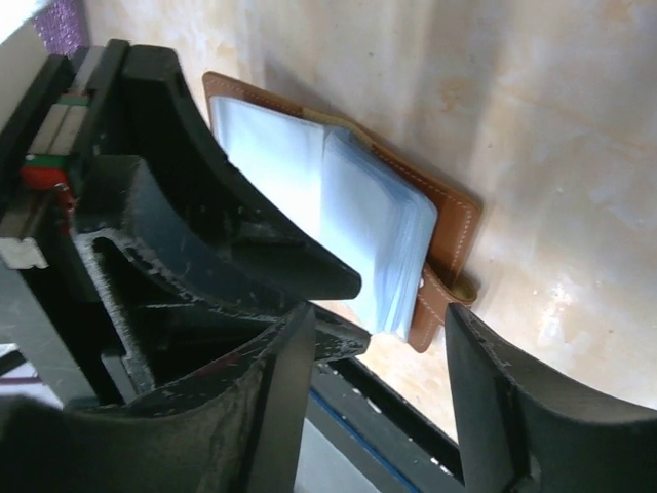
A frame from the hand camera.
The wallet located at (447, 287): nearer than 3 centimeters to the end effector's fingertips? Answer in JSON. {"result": false}
